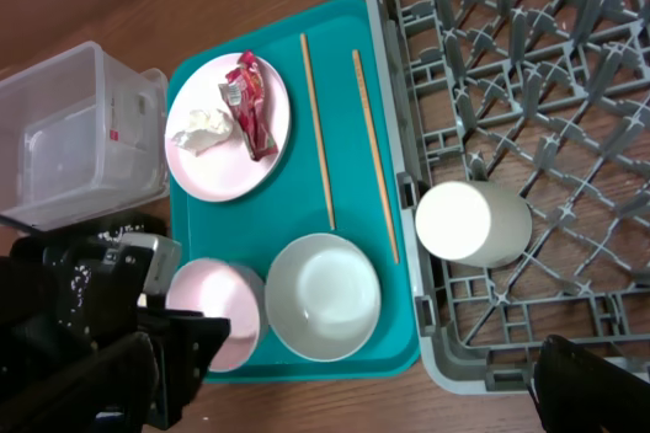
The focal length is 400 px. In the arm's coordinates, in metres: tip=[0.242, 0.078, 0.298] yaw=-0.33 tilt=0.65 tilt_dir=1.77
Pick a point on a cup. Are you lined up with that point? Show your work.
Cup: at (473, 224)
Spot straight below the gripper: (458, 285)
Error right in the picture ~ 0.021 m
Error up in the picture ~ 0.047 m
Picture right, in the arm's axes = (cos(yaw), sin(yaw)) = (cos(-0.33), sin(-0.33)) = (0.946, -0.324)
Picture up, in the arm's axes = (-sin(yaw), cos(yaw)) = (0.324, 0.946)
Move = error right * picture right + error up * picture up = 0.021 * (0.946, -0.324) + 0.047 * (0.324, 0.946) = (0.035, 0.038) m
New position = tip + move = (0.242, 0.078) + (0.035, 0.038) = (0.277, 0.116) m
Distance to move = sqrt(0.035**2 + 0.038**2) = 0.052 m
Lined up (within 0.02 m)? 0.052 >= 0.02, so no
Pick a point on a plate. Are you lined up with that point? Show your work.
Plate: at (225, 169)
Spot straight below the gripper: (458, 285)
Error right in the picture ~ -0.276 m
Error up in the picture ~ 0.132 m
Picture right, in the arm's axes = (cos(yaw), sin(yaw)) = (cos(-0.33), sin(-0.33)) = (0.946, -0.324)
Picture up, in the arm's axes = (-sin(yaw), cos(yaw)) = (0.324, 0.946)
Move = error right * picture right + error up * picture up = -0.276 * (0.946, -0.324) + 0.132 * (0.324, 0.946) = (-0.218, 0.214) m
New position = tip + move = (0.242, 0.078) + (-0.218, 0.214) = (0.024, 0.292) m
Distance to move = sqrt((-0.218)**2 + 0.214**2) = 0.305 m
Lined up (within 0.02 m)? 0.305 >= 0.02, so no
